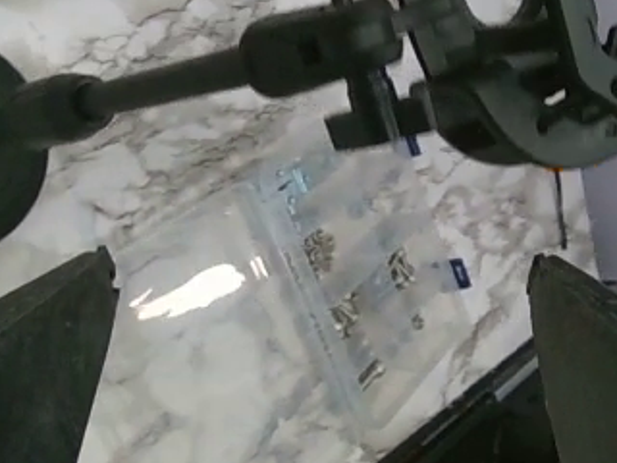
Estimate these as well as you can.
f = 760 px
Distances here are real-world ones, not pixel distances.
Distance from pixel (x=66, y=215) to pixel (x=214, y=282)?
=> 0.105 meters
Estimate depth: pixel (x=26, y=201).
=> 0.379 meters
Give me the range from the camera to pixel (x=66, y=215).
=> 0.407 meters
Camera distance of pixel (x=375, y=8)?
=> 0.163 meters
